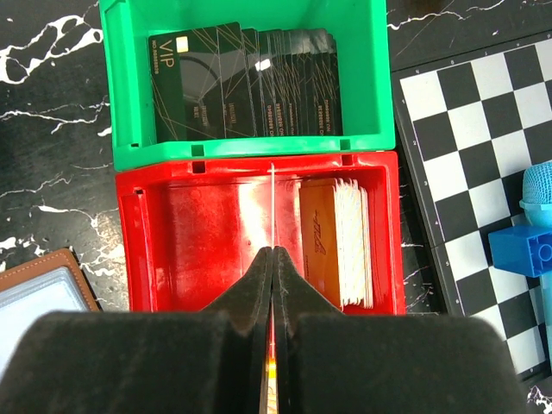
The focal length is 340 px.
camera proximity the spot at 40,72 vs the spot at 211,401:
The spot at 211,401.
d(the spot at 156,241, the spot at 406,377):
21.9 cm.
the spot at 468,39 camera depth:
30.9 cm.
